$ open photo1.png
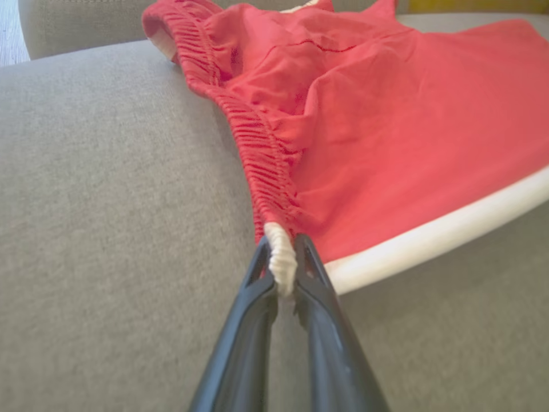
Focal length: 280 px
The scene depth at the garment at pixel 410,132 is 17 centimetres.
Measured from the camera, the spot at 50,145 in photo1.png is 14 centimetres away.
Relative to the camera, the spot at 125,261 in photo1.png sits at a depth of 12 centimetres.
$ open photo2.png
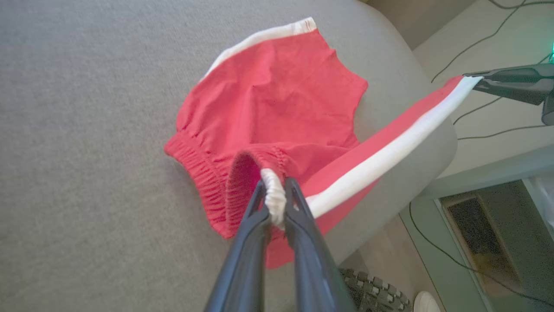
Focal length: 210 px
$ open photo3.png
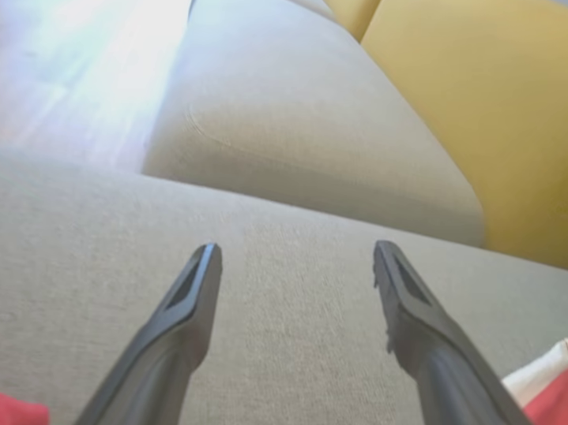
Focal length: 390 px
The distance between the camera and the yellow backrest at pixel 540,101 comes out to 68 centimetres.
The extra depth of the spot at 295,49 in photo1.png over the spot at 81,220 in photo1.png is 4 centimetres.
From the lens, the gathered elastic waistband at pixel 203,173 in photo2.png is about 17 centimetres away.
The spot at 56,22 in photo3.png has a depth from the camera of 139 centimetres.
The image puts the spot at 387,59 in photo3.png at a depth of 126 centimetres.
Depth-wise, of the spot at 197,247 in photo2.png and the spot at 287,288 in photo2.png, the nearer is the spot at 197,247 in photo2.png.
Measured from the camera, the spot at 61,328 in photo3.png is 21 centimetres away.
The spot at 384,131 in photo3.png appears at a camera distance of 69 centimetres.
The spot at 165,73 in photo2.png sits 20 centimetres from the camera.
